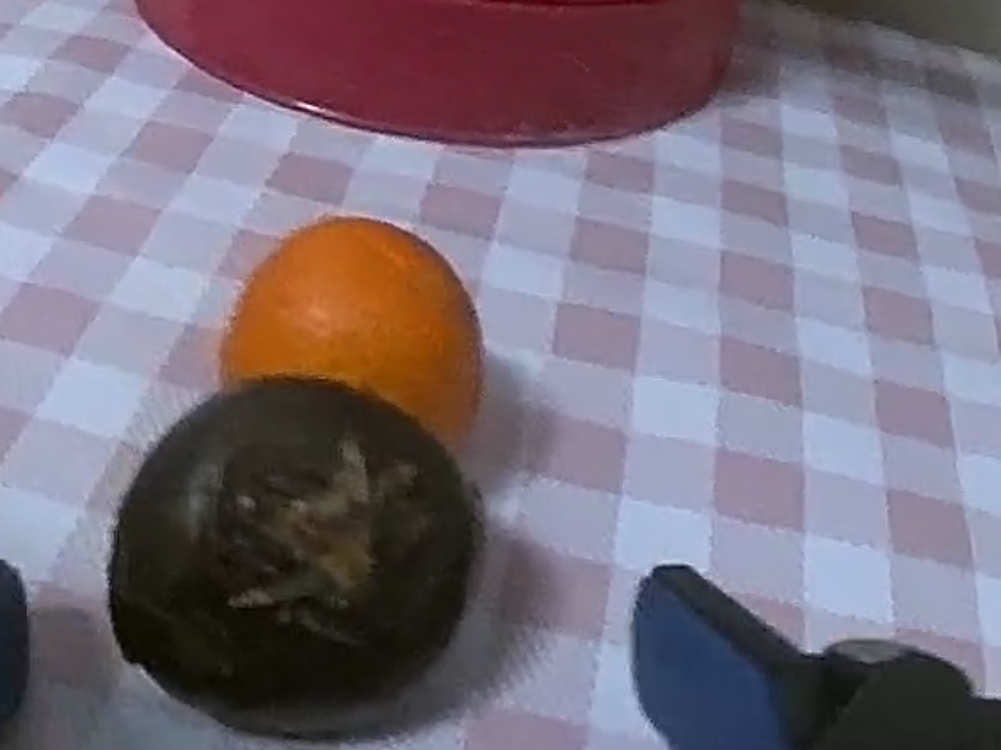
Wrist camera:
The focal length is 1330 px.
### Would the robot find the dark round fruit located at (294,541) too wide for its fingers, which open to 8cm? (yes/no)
No.

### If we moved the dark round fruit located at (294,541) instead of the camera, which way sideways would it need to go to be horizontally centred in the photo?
Right.

